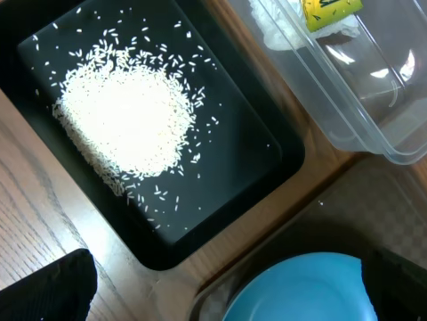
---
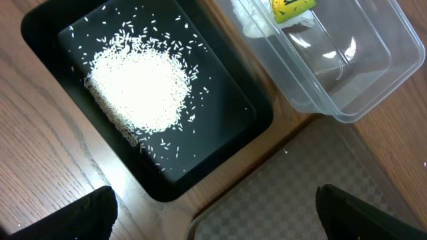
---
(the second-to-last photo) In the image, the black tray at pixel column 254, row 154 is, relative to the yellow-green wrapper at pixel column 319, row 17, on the left.
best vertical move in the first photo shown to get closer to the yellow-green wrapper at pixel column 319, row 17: up
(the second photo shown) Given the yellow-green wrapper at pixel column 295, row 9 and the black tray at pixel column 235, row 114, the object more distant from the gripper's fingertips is the yellow-green wrapper.
